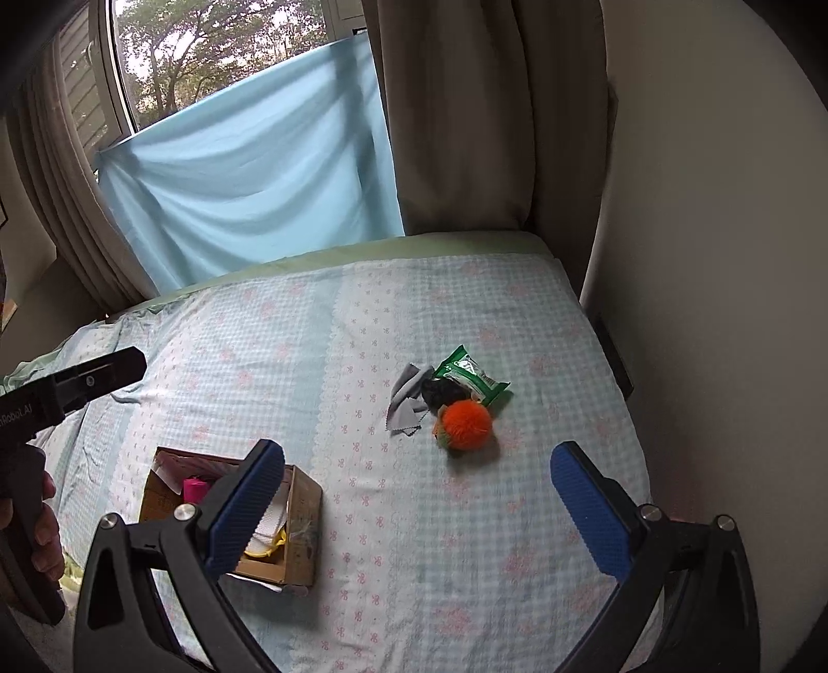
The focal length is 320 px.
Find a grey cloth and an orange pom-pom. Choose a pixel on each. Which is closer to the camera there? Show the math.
Grey cloth: pixel (403, 417), depth ~ 51.7 cm
Orange pom-pom: pixel (467, 421), depth ~ 43.4 cm
Compare the depths: 43.4 < 51.7
Answer: orange pom-pom
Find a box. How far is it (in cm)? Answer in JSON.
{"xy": [291, 566], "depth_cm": 31.3}
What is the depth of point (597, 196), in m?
0.664
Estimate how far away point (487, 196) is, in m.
0.751
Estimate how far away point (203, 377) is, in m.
0.643
